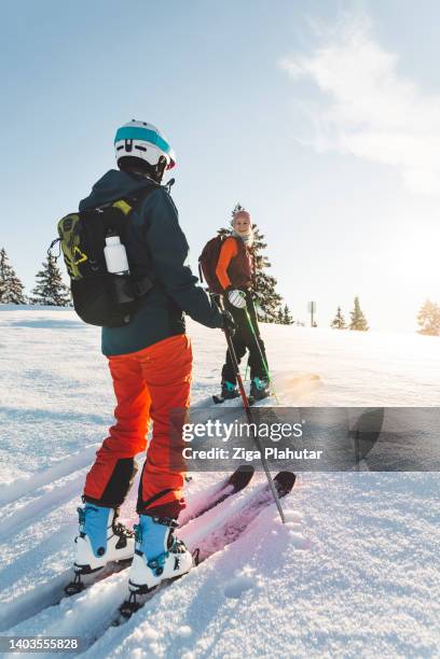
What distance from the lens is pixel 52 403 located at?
4508 millimetres

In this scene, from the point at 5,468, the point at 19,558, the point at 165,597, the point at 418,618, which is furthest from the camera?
the point at 5,468

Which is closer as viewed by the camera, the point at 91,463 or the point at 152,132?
the point at 152,132

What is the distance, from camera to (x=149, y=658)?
59.6 inches

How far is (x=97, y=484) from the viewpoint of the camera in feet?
7.20

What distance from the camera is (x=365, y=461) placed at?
2.84m

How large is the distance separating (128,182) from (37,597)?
2129mm

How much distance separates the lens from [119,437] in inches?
90.1

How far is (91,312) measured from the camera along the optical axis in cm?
205

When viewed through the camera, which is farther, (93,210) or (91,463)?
(91,463)

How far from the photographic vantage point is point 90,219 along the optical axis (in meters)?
1.99

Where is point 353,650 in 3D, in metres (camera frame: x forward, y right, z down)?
(1.42, 0.47, 1.14)

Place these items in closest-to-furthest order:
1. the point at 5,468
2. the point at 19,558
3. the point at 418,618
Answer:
the point at 418,618, the point at 19,558, the point at 5,468

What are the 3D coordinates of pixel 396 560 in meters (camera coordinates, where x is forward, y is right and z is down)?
(1.82, 0.80, 1.05)

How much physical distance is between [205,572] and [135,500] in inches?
40.0

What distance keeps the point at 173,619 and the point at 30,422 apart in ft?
9.24

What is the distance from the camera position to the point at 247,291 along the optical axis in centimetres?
467

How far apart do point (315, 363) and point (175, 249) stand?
5061mm

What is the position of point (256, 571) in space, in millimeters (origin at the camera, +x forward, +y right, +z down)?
(1885, 169, 1135)

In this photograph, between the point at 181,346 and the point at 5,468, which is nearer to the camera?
the point at 181,346

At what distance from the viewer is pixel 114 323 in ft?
6.82

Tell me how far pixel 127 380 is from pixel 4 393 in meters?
3.23

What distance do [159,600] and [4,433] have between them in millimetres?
2557
